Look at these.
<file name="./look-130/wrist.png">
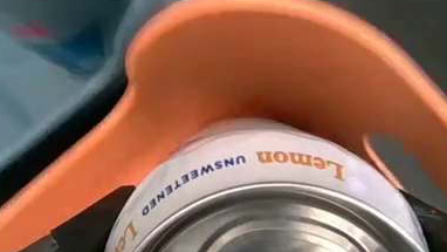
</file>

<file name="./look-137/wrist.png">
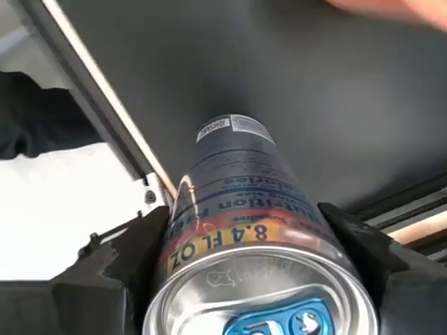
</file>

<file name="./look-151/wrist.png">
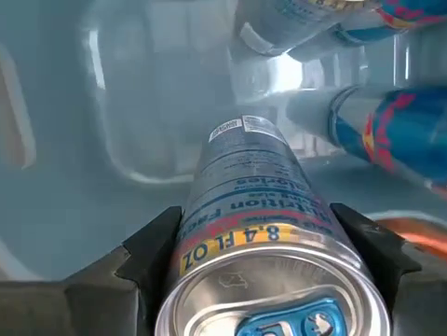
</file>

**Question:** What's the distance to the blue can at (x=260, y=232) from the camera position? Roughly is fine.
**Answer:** 69 mm

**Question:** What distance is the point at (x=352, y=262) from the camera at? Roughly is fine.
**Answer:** 68 mm

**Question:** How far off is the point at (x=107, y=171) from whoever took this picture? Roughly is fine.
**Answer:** 236 mm

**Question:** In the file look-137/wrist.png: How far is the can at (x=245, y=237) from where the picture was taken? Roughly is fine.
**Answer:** 66 mm

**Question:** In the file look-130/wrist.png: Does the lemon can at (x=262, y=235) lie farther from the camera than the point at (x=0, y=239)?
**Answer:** no

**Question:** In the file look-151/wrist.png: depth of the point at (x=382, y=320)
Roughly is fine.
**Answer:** 66 mm

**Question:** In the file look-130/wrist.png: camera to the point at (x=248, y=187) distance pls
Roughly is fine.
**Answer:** 64 mm

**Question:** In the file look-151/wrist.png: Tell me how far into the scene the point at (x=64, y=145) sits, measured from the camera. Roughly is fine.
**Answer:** 191 mm

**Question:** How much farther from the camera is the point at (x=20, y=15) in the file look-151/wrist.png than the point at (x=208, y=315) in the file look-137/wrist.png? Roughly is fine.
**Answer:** 90 mm

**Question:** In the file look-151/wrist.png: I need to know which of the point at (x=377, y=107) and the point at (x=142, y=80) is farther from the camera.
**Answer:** the point at (x=142, y=80)

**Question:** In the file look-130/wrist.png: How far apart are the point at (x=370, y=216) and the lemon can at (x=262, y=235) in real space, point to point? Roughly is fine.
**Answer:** 18 mm

